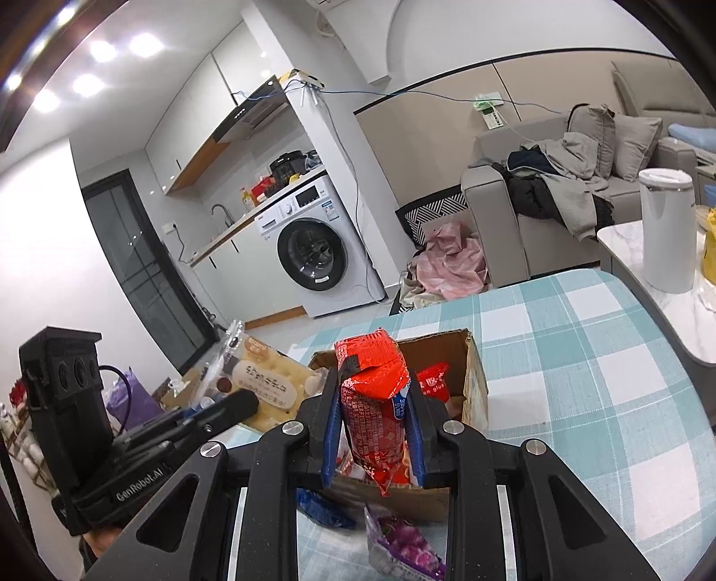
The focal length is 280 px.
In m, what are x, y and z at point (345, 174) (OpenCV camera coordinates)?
(-0.149, -0.780, 1.440)

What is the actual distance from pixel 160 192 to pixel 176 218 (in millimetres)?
382

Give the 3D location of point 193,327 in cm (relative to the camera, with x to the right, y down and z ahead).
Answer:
(-194.0, 19.6, 254.3)

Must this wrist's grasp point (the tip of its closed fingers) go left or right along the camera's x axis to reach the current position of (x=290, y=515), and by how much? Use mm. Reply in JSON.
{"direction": "left", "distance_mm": 20}

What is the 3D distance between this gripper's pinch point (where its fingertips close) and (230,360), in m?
0.111

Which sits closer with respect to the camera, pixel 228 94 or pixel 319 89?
pixel 319 89

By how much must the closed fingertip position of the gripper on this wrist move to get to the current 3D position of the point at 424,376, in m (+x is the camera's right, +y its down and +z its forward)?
(0.058, 0.037, 0.164)

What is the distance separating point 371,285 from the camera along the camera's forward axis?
181.8 cm

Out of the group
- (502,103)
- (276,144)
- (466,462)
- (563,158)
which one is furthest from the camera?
(276,144)

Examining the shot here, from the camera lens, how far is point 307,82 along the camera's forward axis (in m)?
1.163

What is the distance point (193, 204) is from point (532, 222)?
3370mm

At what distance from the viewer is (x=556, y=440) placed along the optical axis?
21.8cm

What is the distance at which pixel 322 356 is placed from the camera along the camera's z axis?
1.166 ft

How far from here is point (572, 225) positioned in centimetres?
93.0

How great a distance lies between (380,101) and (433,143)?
0.531 metres

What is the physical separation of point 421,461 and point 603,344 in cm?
36.5

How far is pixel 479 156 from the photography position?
1.693 m

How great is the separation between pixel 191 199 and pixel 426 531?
3.599 m

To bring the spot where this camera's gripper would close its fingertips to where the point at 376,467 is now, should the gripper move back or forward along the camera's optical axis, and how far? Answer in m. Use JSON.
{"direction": "back", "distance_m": 0.024}

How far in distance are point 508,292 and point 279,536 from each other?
20.91 inches

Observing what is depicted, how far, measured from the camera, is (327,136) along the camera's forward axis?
132.1cm

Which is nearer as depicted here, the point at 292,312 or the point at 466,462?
the point at 466,462

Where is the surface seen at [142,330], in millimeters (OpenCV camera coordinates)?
(-1593, 144, 1427)

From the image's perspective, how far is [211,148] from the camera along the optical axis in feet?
6.483

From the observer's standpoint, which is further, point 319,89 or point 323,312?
point 323,312

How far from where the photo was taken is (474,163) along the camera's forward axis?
165.8 cm

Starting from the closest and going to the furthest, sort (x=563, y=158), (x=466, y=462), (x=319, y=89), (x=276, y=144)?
(x=466, y=462)
(x=563, y=158)
(x=319, y=89)
(x=276, y=144)
